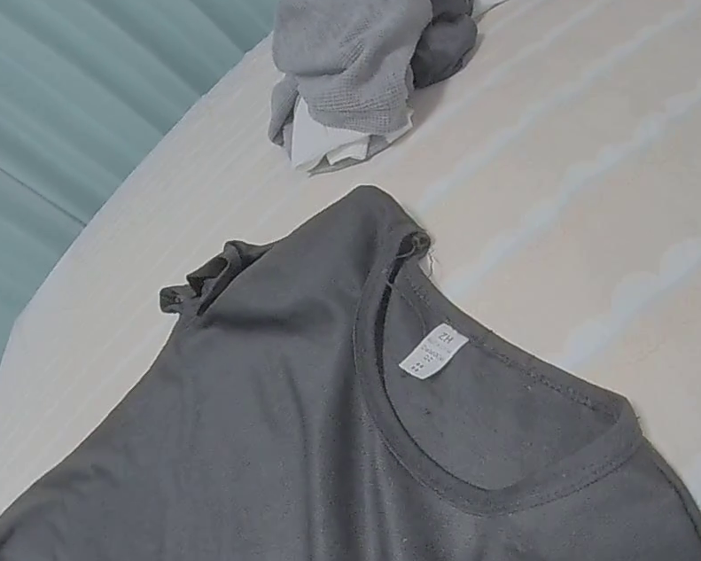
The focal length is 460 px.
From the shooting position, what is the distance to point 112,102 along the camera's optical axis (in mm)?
1385

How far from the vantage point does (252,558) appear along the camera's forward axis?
205 millimetres

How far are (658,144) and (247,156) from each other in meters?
0.47

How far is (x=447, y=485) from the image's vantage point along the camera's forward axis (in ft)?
0.58

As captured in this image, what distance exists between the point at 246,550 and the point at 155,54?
5.007 ft

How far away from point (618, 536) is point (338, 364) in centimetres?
16.4

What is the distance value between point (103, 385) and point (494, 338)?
439 mm

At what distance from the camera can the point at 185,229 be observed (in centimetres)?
58.0

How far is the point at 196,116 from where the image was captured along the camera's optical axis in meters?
1.05

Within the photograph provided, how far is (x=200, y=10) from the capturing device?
1327mm

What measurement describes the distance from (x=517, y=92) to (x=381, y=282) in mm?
185

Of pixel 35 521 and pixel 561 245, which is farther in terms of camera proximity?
pixel 35 521

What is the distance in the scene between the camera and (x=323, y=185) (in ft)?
1.34

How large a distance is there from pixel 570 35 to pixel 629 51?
6.6 centimetres

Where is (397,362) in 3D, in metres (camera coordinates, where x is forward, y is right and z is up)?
(0.235, 0.025, -0.041)

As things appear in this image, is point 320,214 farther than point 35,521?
No

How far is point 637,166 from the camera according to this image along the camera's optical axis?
8.96 inches

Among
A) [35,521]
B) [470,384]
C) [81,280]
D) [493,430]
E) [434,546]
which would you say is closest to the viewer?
[434,546]

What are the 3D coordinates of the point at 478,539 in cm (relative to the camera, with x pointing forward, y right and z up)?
(15.4, 5.2, -9.6)

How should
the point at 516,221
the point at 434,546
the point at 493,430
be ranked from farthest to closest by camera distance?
the point at 516,221, the point at 493,430, the point at 434,546

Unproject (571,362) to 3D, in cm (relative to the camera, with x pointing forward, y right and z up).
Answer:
(18.3, 9.3, -3.0)

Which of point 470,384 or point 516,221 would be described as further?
point 516,221

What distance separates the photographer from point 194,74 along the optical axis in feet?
4.66
